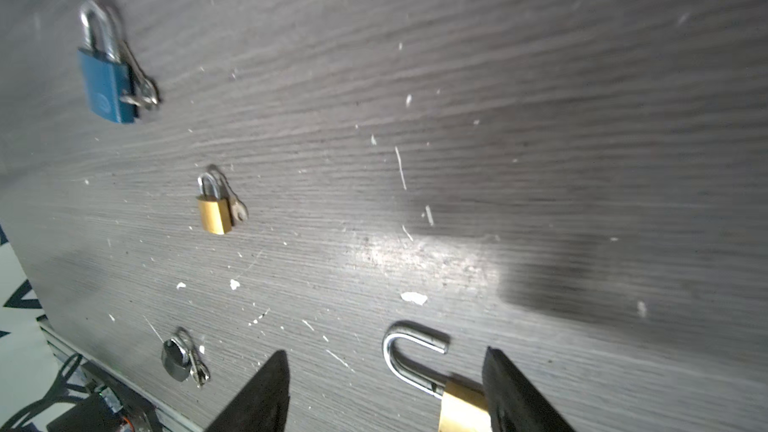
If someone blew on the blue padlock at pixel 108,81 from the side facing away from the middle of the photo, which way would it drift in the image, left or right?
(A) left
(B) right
B
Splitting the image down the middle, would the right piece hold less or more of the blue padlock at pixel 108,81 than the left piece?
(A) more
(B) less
B
